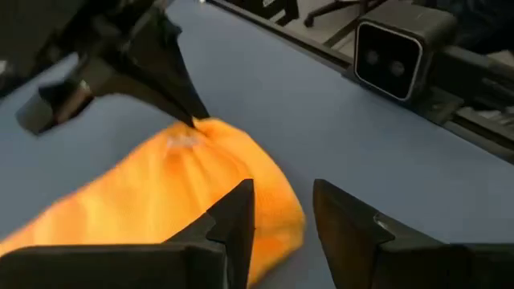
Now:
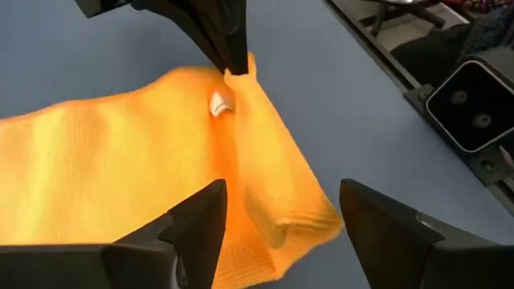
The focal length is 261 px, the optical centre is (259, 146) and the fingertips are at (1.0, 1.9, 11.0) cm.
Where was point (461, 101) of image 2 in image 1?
[375, 59]
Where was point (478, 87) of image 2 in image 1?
[379, 42]
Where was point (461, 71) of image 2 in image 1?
[360, 34]
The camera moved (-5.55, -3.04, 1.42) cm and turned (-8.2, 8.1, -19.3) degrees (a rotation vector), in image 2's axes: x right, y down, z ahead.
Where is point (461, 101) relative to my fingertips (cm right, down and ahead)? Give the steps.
Same point in image 1: (375, 59)
Lens distortion: small
Corrected for the turn = (375, 59) rotated by (8.2, -8.1, 19.3) degrees = (366, 60)
Parallax in x = 366 - 461 = -95 px
Pixels from centre = 366 - 259 = 107 px
Depth = (focal length × move right - pixels from centre × move ahead) / parallax = (261 × (-5.55) - 107 × 1.42) / (-95) = (-1448.55 - 151.94) / (-95) = -1600.49 / (-95) = 16.8 cm
Right of the camera ≈ 13.2 cm
Down from the camera ≈ -2.9 cm
Offset = (right, down, depth) - fingertips = (13.2, -2.9, 16.8) - (1.0, 1.9, 11.0) = (12.2, -4.8, 5.8) cm
Between the fingers? no
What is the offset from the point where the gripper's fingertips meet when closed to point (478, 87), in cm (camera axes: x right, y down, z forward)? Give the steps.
Same point in image 1: (379, 42)
Lens distortion: small
Corrected for the turn = (379, 42) rotated by (8.2, -8.1, 19.3) degrees = (376, 45)
Parallax in x = 376 - 478 = -102 px
Pixels from centre = 376 - 259 = 117 px
Depth = (focal length × move right - pixels from centre × move ahead) / parallax = (261 × (-5.55) - 117 × 1.42) / (-102) = (-1448.55 - 166.14) / (-102) = -1614.69 / (-102) = 15.8 cm
Right of the camera ≈ 13.4 cm
Down from the camera ≈ -3.6 cm
Offset = (right, down, depth) - fingertips = (13.4, -3.6, 15.8) - (1.0, 1.9, 11.0) = (12.4, -5.5, 4.8) cm
Between the fingers? no
